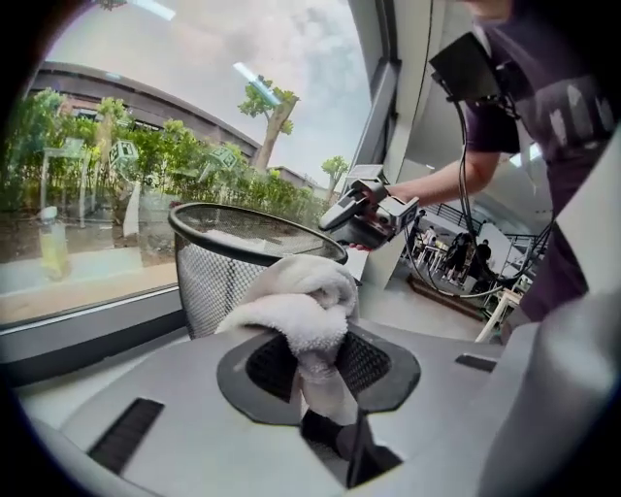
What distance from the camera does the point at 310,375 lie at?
0.268ft

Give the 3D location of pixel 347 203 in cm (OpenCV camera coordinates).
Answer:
(6.4, -7.9, 25.7)

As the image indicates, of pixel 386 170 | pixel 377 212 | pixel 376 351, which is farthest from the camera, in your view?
pixel 386 170

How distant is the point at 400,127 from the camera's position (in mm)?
1338

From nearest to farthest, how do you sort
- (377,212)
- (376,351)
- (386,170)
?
1. (376,351)
2. (377,212)
3. (386,170)

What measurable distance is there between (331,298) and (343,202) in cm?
21.1

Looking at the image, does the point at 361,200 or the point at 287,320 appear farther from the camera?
the point at 361,200

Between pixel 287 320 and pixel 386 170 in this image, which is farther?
pixel 386 170

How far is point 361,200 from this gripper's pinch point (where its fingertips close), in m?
0.216

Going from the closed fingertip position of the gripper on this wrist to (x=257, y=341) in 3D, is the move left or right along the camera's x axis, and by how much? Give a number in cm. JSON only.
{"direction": "left", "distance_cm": 3.6}

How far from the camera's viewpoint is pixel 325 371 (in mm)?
82

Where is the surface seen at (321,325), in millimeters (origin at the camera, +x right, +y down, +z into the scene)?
(5, 46, 79)

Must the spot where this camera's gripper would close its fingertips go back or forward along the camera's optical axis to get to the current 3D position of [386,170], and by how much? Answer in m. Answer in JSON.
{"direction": "forward", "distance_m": 1.337}

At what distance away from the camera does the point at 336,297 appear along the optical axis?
9.1cm

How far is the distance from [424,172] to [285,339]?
1944mm

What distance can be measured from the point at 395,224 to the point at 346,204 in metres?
0.092

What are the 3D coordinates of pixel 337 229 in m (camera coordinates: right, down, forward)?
(0.046, -0.032, 0.270)

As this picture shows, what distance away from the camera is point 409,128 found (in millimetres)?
1304

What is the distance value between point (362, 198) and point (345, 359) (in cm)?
24.9

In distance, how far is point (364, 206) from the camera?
0.855 feet

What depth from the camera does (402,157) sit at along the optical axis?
1.373 meters

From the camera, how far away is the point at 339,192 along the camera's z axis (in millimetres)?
893

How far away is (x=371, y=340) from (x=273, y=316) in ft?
0.177

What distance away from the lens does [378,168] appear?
255 mm

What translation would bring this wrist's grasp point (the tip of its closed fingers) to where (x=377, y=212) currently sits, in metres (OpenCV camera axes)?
(0.105, -0.113, 0.127)

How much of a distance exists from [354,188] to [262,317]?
0.264 metres
